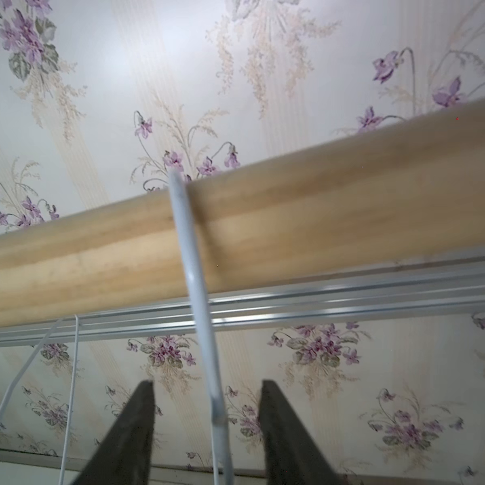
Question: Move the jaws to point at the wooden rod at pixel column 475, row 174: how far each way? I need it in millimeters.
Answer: right by 48, up by 76

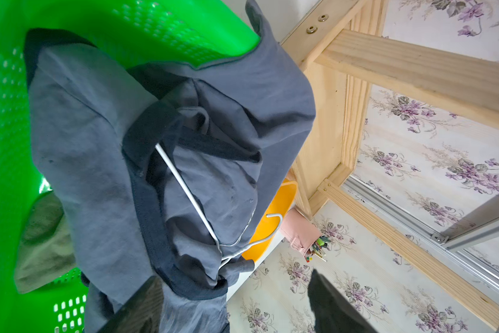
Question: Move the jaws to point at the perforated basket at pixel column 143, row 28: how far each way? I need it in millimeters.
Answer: left by 71, up by 110

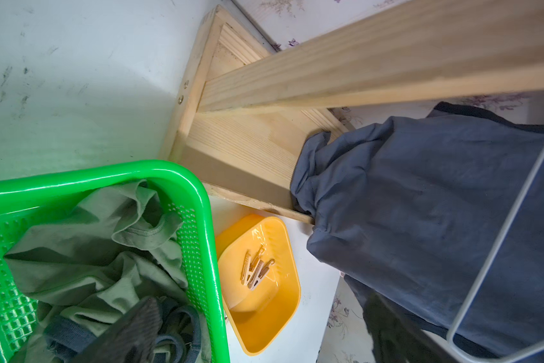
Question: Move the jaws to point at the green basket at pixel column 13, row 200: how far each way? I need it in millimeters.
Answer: left by 198, up by 0

